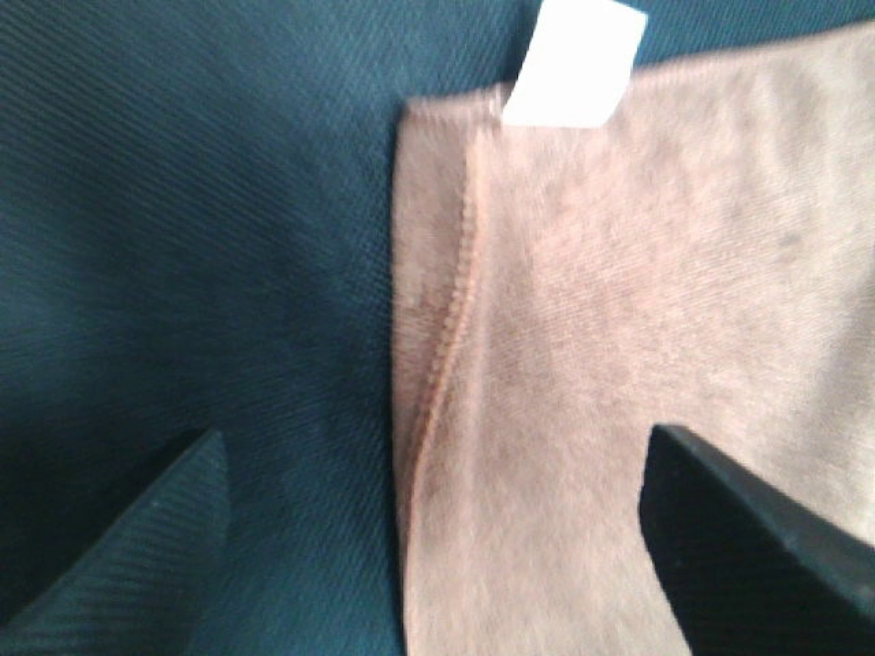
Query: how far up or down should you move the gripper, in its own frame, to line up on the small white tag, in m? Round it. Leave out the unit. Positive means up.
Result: 0.06
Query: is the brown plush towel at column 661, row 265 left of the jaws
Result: no
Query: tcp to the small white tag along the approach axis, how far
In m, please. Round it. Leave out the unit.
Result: 0.07
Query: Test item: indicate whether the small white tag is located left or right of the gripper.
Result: right
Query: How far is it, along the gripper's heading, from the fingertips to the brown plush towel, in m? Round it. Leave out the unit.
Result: 0.07
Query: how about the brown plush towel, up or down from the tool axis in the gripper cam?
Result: up
